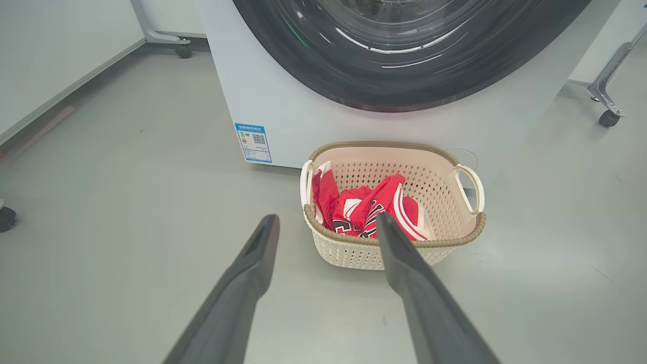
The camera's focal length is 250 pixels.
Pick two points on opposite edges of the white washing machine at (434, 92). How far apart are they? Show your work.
Actual span ≈ 60.1 cm
Opposite edges: (224, 92), (557, 92)
Span in the image = 557 − 224 = 333 px
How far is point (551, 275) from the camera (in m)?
0.459
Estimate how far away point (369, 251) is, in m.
0.371
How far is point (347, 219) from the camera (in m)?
0.439
